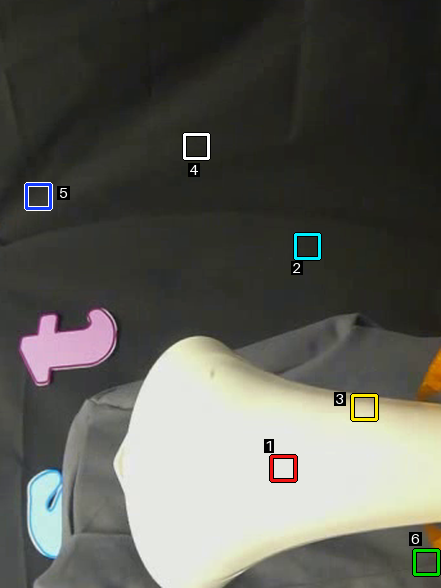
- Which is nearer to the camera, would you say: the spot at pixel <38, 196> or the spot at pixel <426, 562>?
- the spot at pixel <426, 562>
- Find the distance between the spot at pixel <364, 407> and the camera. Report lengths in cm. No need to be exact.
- 12 cm
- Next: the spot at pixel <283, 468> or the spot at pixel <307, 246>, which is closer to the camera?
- the spot at pixel <283, 468>
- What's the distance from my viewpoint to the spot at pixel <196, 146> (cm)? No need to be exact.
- 107 cm
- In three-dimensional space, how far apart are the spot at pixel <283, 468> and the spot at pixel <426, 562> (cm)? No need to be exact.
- 22 cm
